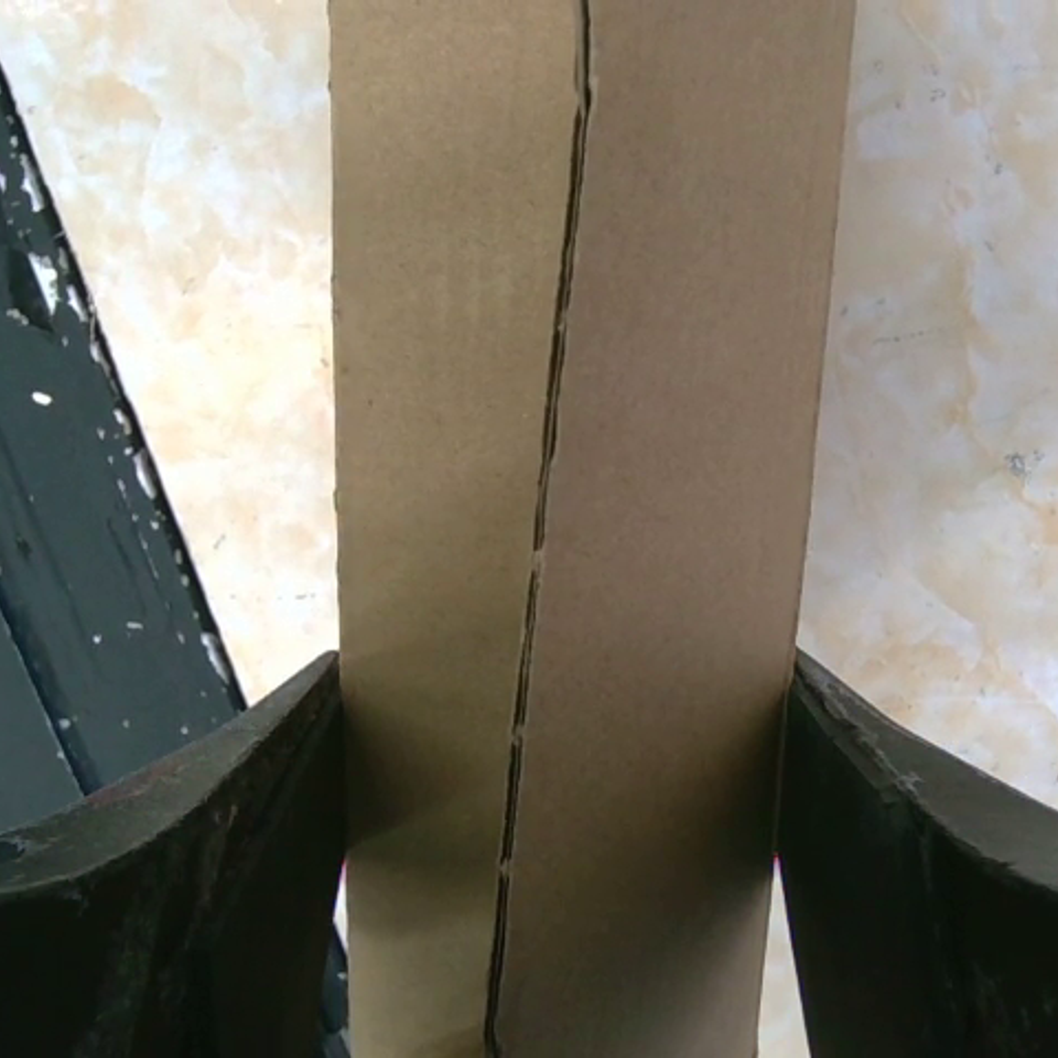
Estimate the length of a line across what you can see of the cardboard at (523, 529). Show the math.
Physical size ≈ 5.9 cm
Opposite edges: (340, 529), (805, 529)
Apparent size = 805 − 340 = 465 px
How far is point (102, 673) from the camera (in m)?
0.32
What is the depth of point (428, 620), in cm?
11.2
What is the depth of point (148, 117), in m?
0.28
